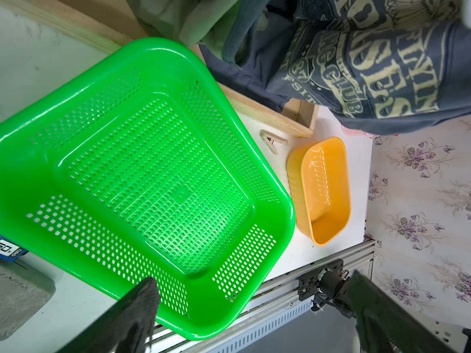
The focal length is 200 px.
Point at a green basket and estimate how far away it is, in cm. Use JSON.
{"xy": [126, 179], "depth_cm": 31.0}
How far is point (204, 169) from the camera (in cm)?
37.6
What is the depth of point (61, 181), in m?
0.266
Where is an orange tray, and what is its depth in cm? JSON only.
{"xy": [316, 164], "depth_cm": 54.2}
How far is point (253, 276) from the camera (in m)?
0.363
